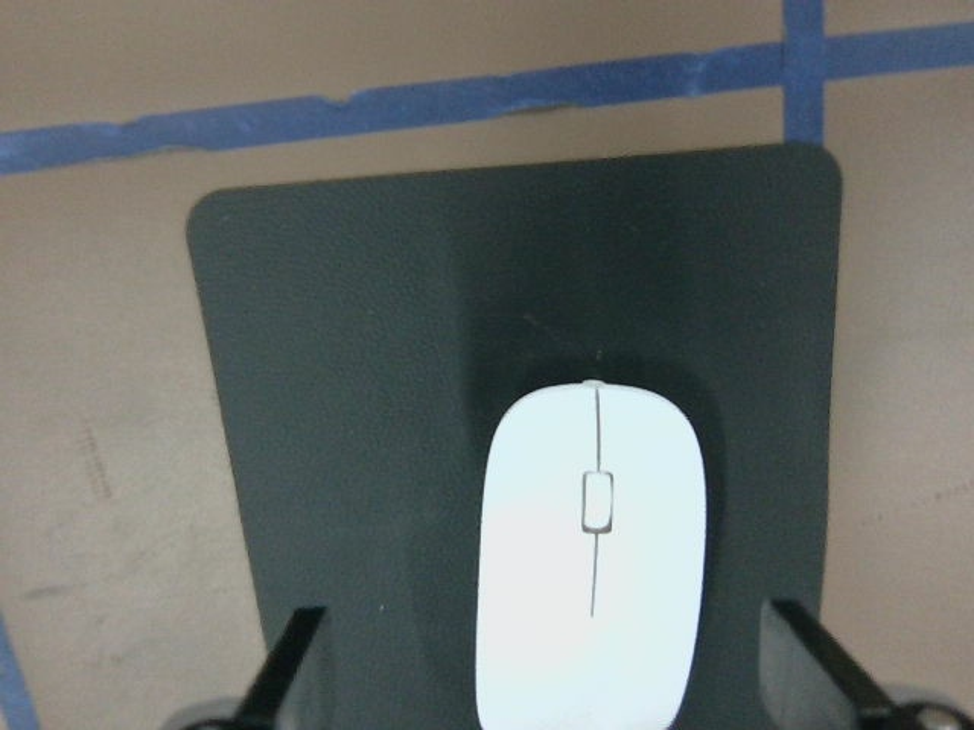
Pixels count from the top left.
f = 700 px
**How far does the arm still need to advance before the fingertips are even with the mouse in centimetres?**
approximately 1.7 cm

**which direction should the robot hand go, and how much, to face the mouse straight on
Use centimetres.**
1.4 cm right and 2.0 cm up

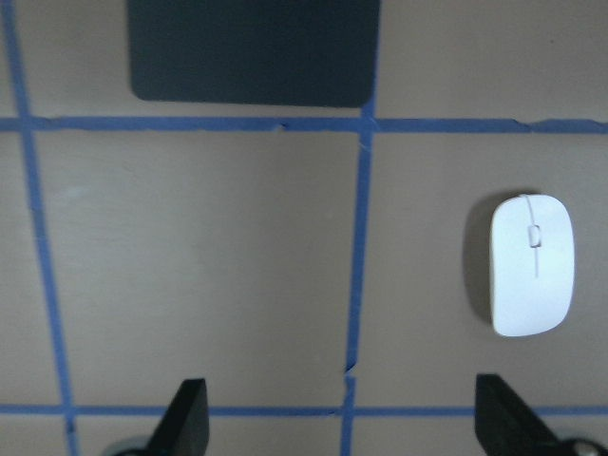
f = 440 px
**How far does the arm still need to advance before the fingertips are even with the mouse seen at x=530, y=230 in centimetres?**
approximately 15.5 cm

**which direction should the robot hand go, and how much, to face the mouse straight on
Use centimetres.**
14.6 cm right and 4.3 cm up

